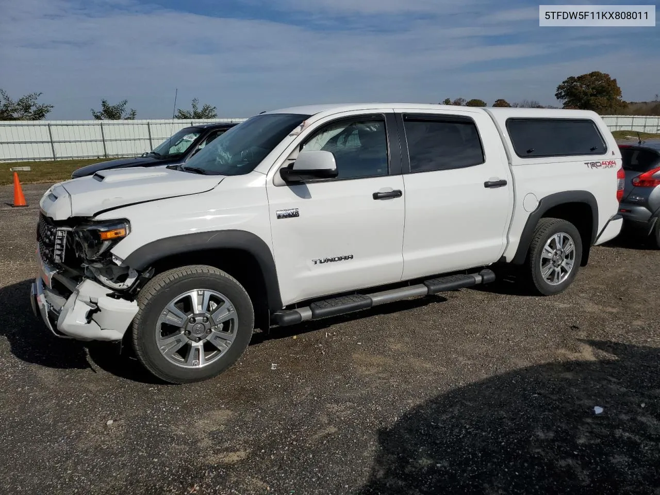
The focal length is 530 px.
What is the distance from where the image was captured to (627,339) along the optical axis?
467cm

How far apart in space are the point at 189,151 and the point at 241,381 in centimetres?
704

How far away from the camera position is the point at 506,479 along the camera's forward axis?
2.84 metres

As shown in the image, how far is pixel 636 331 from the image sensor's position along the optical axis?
482cm

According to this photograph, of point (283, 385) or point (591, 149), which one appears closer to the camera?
point (283, 385)

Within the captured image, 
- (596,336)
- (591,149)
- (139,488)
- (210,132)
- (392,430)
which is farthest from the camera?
(210,132)

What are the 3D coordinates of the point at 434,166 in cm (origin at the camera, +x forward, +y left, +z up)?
(473, -93, 72)

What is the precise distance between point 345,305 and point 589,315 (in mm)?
2638

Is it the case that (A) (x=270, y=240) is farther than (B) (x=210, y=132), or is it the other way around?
(B) (x=210, y=132)

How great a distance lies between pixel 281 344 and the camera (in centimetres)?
463

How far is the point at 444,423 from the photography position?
3.37 meters

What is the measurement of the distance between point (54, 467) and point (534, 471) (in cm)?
265

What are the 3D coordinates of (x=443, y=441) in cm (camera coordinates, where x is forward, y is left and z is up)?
(317, -68, -116)

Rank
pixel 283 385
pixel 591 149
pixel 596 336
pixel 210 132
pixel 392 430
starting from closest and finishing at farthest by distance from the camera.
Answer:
pixel 392 430
pixel 283 385
pixel 596 336
pixel 591 149
pixel 210 132

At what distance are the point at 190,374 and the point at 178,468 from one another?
0.93 m

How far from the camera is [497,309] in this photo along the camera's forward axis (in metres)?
5.48

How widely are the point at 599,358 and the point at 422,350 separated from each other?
4.65 ft

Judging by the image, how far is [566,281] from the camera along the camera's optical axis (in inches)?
231

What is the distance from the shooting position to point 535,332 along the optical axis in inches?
191

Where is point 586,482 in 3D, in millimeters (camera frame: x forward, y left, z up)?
(2818, -1356, -1244)

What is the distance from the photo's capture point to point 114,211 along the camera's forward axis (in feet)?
11.5

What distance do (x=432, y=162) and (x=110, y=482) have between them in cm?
346

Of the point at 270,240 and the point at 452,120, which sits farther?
the point at 452,120
